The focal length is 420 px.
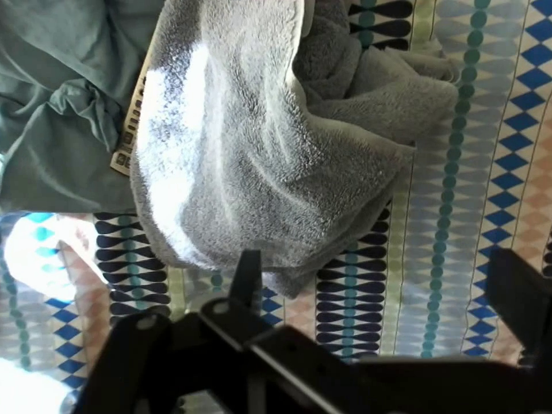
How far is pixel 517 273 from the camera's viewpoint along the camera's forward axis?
134 millimetres

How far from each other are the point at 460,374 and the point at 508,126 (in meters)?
0.474

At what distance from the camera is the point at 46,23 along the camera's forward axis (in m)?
0.452

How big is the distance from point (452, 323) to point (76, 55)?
0.590m

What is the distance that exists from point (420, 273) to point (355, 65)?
11.91 inches

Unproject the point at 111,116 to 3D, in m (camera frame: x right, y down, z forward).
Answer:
(-0.188, -0.104, 0.496)

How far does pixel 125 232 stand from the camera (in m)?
0.587

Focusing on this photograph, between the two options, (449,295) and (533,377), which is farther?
(449,295)

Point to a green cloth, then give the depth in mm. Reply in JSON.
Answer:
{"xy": [59, 150], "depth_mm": 502}

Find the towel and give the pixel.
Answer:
[249, 155]

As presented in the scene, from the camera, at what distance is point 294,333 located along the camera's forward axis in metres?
0.096

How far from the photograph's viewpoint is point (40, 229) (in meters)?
0.585

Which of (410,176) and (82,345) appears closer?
(410,176)

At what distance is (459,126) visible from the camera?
0.486m

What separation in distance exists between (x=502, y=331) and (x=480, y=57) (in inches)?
15.36

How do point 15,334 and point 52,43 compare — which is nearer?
point 52,43

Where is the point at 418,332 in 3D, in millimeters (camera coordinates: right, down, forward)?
(210, 184, 609)

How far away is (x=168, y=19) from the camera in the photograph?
0.398 meters

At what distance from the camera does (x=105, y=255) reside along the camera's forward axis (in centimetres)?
60.1
